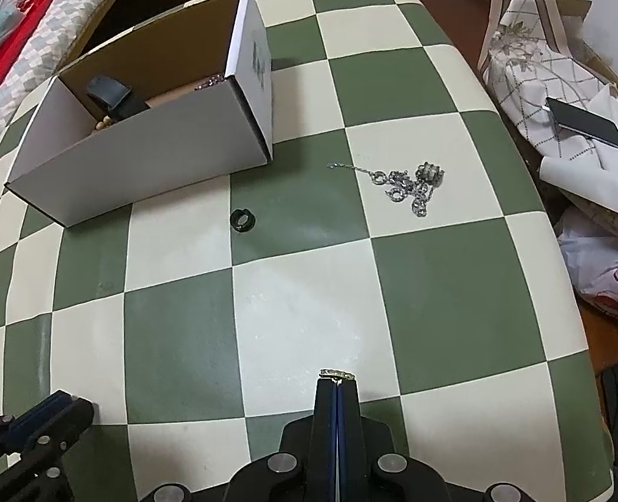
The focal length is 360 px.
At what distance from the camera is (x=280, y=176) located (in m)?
0.212

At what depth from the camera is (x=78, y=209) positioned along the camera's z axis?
0.225 m

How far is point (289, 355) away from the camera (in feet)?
0.553

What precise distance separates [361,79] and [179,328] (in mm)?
200

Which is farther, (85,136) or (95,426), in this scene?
(85,136)

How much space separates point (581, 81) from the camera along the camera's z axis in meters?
0.513

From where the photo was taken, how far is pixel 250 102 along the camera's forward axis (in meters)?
0.178

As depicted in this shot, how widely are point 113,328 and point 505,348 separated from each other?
21.7 centimetres

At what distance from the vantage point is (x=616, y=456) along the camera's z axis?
0.380m

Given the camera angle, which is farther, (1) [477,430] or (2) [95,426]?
(2) [95,426]

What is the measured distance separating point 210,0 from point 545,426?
1.080 feet

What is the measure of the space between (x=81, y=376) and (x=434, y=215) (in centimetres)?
23.2

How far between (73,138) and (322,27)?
23.0cm

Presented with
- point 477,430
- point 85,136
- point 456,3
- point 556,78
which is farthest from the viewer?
point 456,3

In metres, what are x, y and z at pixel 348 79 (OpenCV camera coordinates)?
(0.026, -0.123, 0.238)

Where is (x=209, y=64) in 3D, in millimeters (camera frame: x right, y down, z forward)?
(-82, -153, 260)

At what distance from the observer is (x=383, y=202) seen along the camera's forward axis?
19.2cm

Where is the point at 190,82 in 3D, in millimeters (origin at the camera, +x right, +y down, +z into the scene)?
(-100, -143, 273)

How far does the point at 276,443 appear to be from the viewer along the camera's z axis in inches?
5.99

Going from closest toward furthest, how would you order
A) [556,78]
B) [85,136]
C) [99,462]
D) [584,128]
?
1. [99,462]
2. [85,136]
3. [584,128]
4. [556,78]

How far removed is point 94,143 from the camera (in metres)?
0.173

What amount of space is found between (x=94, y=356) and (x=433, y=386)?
7.71 inches

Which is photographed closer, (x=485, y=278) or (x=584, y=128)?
(x=485, y=278)
